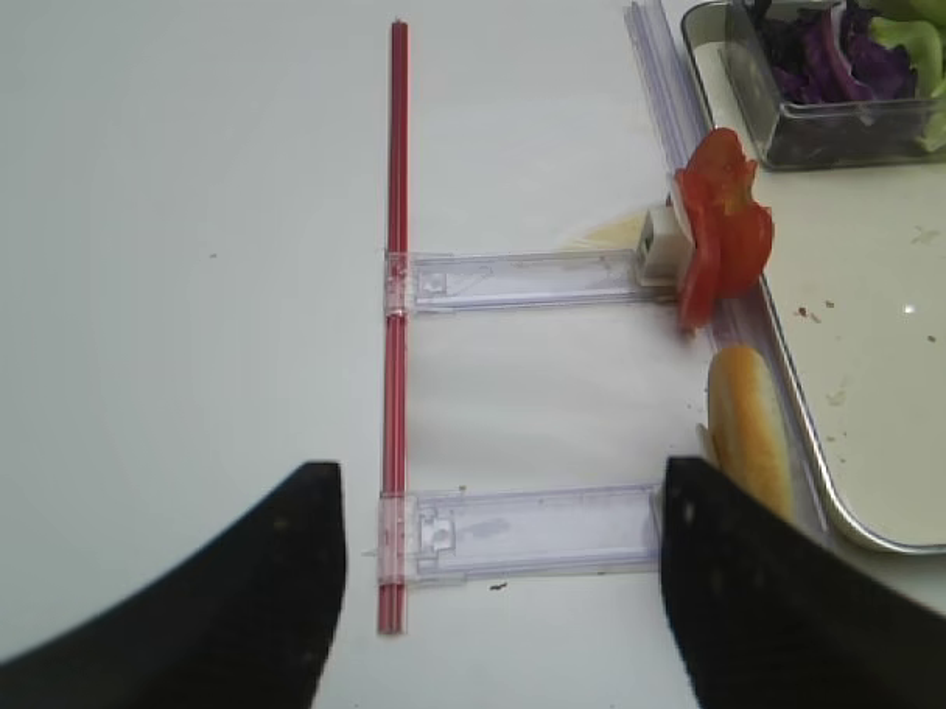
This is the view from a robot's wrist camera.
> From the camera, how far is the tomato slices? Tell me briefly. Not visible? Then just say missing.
It's about 36.4 cm away.
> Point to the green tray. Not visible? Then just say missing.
missing
